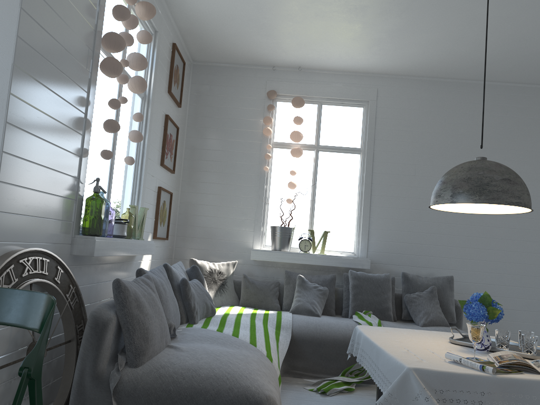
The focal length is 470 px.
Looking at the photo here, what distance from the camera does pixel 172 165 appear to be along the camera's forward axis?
5.61m

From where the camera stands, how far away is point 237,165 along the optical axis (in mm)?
6206

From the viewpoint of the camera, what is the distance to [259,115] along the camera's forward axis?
6257 millimetres

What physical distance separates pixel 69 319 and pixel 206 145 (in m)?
3.72

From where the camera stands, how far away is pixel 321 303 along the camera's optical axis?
5.31m

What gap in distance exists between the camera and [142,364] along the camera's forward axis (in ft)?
8.71

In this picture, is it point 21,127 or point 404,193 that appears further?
point 404,193

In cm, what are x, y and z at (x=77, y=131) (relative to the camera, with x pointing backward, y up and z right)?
(-310, 53, -128)

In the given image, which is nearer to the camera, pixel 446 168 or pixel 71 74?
pixel 71 74

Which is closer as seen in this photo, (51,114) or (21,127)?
(21,127)

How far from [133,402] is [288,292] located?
127 inches

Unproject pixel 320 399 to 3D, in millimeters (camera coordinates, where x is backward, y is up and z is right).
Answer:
(-3973, -1601, 428)

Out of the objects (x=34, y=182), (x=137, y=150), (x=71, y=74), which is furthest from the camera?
(x=137, y=150)

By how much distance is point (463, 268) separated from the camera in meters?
6.02

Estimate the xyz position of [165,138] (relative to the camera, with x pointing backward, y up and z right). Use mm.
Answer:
(-5196, 800, -1157)

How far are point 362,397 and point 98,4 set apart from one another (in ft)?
12.4

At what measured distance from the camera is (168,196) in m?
5.54

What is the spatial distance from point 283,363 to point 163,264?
1.55 m

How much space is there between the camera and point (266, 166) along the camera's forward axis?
6.19 metres

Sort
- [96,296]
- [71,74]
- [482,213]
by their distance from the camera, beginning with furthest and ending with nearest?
[96,296] → [482,213] → [71,74]

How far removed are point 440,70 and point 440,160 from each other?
1137mm

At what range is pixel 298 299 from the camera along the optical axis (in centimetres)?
528

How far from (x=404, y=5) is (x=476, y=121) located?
2.34m
